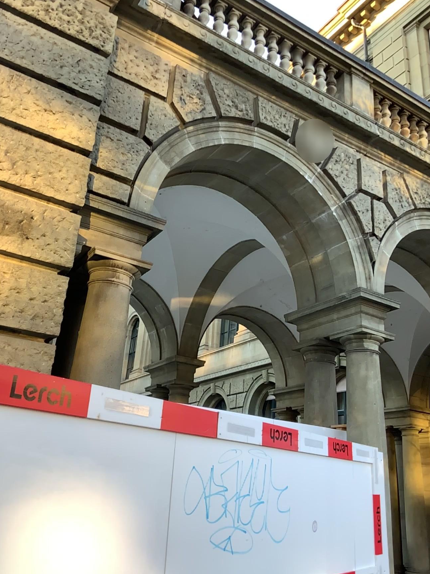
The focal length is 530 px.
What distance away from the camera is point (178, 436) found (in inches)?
115

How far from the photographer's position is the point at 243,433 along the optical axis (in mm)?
3388

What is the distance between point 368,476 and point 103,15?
4826 mm

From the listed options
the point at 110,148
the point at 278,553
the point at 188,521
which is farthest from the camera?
the point at 110,148

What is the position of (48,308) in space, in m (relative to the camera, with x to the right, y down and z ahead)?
(-1.16, 0.15, 3.72)

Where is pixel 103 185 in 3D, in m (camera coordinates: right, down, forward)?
(-0.92, -0.83, 4.35)

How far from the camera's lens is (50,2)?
4403mm

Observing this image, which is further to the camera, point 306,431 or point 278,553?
point 306,431

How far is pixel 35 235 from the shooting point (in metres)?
3.79

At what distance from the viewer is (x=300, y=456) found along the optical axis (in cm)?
394

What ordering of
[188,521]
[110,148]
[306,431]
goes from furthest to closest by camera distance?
[110,148]
[306,431]
[188,521]

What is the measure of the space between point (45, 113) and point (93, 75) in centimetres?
68

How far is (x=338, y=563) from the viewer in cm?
425

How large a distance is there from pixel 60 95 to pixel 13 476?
3.17 m

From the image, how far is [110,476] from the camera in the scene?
247cm

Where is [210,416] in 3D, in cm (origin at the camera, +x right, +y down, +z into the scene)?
(-2, 74, 310)

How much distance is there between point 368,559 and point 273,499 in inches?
74.6

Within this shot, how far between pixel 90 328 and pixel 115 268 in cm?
53

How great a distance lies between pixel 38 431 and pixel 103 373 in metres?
1.93

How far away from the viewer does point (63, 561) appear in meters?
2.20

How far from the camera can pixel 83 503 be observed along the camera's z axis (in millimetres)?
2319

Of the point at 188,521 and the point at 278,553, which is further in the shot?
the point at 278,553
